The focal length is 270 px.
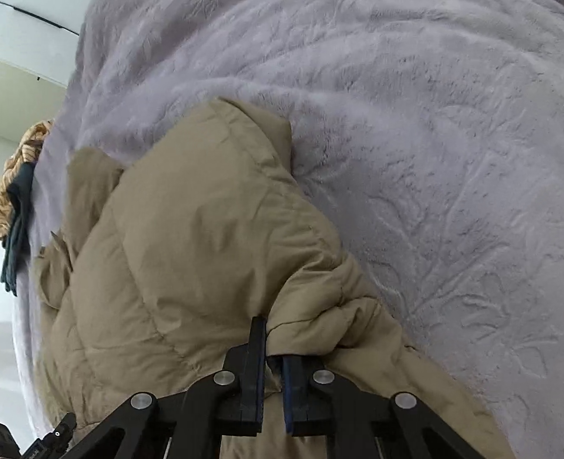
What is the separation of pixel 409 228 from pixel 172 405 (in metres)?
0.126

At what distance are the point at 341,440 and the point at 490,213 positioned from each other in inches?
4.68

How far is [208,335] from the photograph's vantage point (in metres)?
0.119

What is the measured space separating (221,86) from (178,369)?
23.8 centimetres

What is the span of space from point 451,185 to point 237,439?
17.0cm

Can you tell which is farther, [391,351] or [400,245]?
[400,245]

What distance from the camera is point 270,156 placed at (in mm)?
129

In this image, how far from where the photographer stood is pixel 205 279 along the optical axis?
0.115m

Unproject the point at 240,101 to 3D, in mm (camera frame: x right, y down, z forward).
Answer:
(-25, -80, 155)

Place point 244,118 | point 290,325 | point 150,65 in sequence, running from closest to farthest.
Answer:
point 290,325
point 244,118
point 150,65

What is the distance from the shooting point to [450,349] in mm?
99

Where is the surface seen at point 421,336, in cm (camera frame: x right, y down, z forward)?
(6.7, 4.9, 10.8)

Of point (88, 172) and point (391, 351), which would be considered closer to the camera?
point (391, 351)

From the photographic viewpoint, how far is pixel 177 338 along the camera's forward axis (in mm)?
121

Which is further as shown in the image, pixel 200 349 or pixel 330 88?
pixel 330 88

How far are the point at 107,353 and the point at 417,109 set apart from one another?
0.818 ft

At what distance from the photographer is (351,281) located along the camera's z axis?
10.5 centimetres

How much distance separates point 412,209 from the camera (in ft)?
0.411

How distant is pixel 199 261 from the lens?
11.7 centimetres

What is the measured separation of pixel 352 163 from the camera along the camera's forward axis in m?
0.148

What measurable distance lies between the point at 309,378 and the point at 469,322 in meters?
0.083

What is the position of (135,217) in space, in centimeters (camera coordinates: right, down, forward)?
(-9.1, -0.9, 15.1)

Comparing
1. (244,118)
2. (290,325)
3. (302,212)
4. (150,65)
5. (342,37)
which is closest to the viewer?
(290,325)
